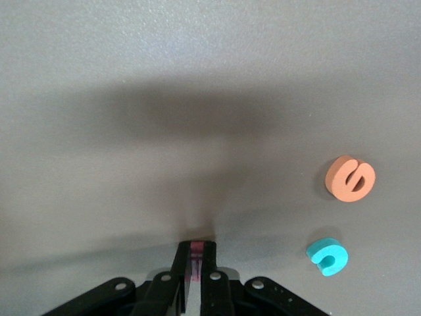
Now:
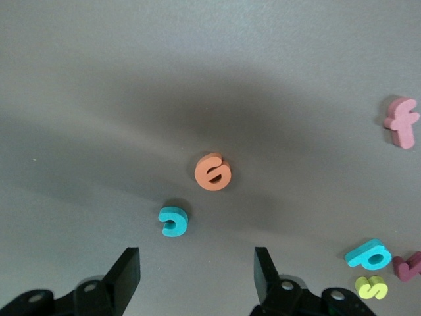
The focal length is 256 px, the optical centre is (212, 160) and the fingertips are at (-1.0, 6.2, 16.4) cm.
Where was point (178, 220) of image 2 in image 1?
[335, 252]
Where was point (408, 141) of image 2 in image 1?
out of view
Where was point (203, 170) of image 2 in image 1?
[341, 182]
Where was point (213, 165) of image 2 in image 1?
[350, 171]
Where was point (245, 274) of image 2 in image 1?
out of view
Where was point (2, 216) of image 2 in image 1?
out of view
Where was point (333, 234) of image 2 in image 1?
out of view
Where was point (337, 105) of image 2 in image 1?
out of view
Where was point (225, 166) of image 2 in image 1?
[363, 164]
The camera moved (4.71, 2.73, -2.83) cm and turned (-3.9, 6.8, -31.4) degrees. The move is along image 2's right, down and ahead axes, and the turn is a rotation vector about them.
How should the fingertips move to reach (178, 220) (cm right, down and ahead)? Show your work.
Same point in image 1: (335, 252)
Lens distortion: small
With the camera's turn undone = (335, 252) rotated by (3.9, -6.8, 31.4) degrees = (242, 270)
Disparity in x = 242 - 178 = 64 px
Pixels from centre = 242 - 212 = 30 px
Depth = (focal length × move right - pixels from centre × move ahead) / disparity = (256 × 4.71 - 30 × (-2.83)) / 64 = (1205.76 - (-84.9)) / 64 = 1290.66 / 64 = 20.2 cm
Right of the camera = (x - centre x) × depth / focal length = (178 - 212) × 20.2 / 256 = -2.7 cm
Down from the camera = (y - centre y) × depth / focal length = (220 - 160) × 20.2 / 256 = 4.7 cm
From the fingertips = (right, down, depth) - fingertips = (-2.7, 4.7, 20.2) - (-1.0, 6.2, 16.4) = (-1.7, -1.5, 3.8) cm
Between the fingers? no
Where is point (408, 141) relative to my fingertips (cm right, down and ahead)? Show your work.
Same point in image 1: out of view, so can't triangulate
Depth by eye ≈ 16.4 cm
Right of the camera = (x - centre x) × depth / focal length = (408 - 212) × 16.4 / 256 = 12.6 cm
Down from the camera = (y - centre y) × depth / focal length = (141 - 160) × 16.4 / 256 = -1.2 cm
From the fingertips = (right, down, depth) - fingertips = (12.6, -1.2, 16.4) - (-1.0, 6.2, 16.4) = (13.6, -7.4, 0.0) cm
Between the fingers? no
